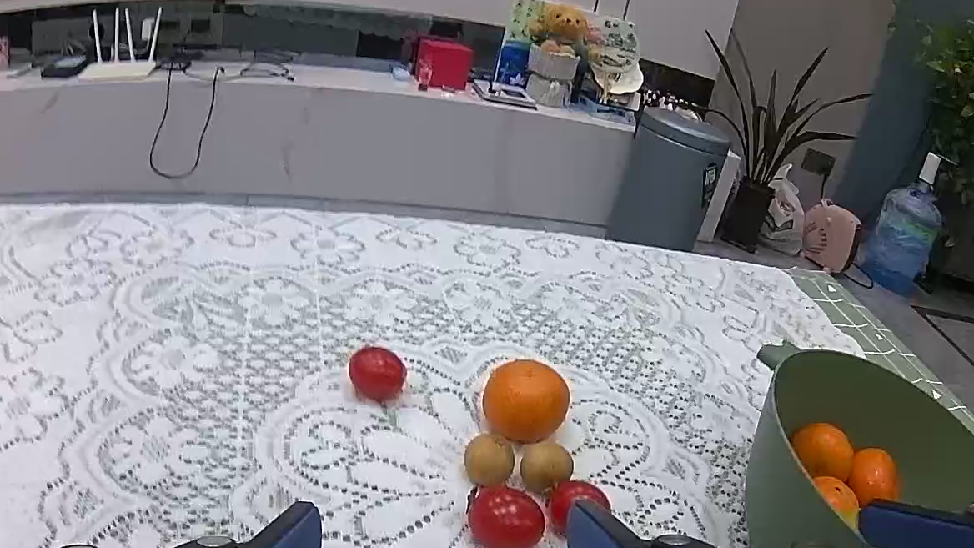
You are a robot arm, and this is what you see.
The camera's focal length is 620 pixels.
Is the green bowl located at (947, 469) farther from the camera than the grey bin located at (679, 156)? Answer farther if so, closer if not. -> Closer.
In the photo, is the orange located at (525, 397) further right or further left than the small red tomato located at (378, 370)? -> Right.
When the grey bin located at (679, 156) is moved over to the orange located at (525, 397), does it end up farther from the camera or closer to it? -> Closer.
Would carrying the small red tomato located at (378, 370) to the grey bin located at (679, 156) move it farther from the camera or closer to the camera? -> Farther.
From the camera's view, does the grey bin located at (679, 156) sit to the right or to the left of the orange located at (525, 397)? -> Right.
